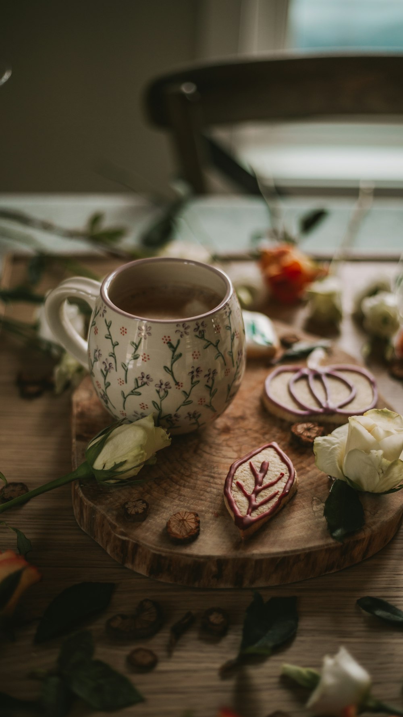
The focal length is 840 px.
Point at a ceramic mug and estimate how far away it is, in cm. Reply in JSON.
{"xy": [157, 346], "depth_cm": 46.4}
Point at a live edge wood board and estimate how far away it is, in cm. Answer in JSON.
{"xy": [204, 496], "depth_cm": 47.5}
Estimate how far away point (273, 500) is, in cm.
46.2
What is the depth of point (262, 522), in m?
0.455
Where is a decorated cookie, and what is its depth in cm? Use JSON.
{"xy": [319, 390], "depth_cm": 54.5}
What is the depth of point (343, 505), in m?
0.459
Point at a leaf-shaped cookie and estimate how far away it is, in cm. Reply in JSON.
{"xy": [259, 487], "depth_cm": 46.7}
